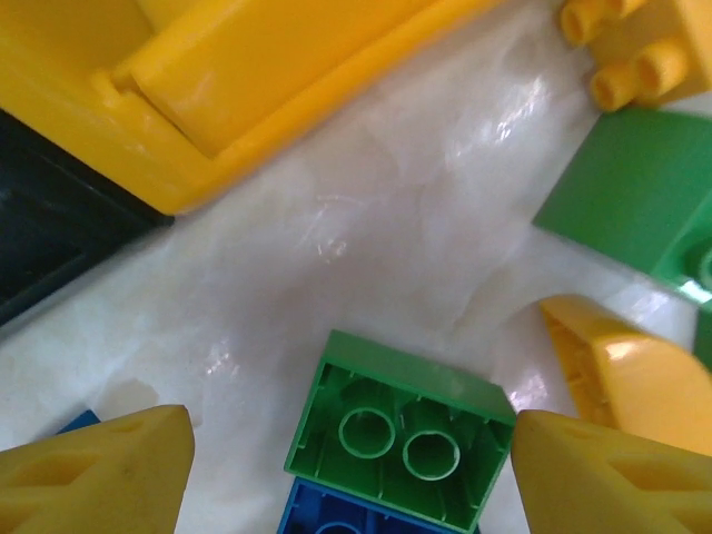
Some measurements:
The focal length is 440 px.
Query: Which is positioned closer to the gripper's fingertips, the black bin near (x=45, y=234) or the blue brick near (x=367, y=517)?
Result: the blue brick
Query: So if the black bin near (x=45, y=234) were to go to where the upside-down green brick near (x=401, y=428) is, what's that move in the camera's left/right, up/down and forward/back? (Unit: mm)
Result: 69 mm to the right; 46 mm down; 30 mm forward
